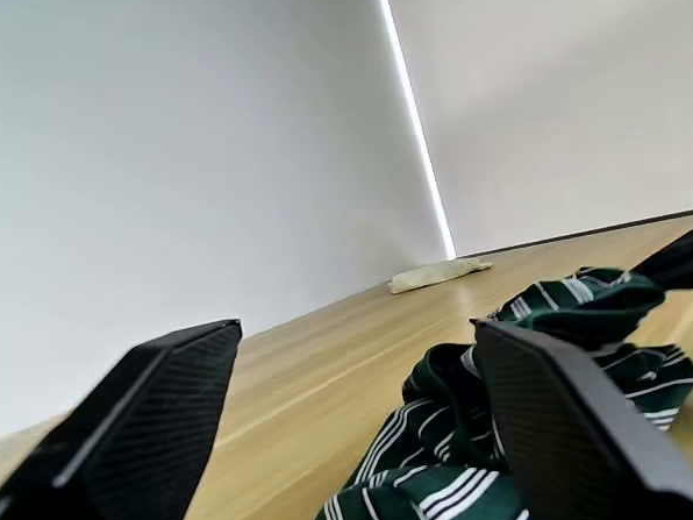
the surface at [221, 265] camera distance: 79 cm
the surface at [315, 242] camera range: 92 cm
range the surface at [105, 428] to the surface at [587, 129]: 106 cm
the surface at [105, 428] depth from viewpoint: 5 cm
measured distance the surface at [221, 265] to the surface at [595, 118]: 93 cm
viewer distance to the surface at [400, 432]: 20 cm
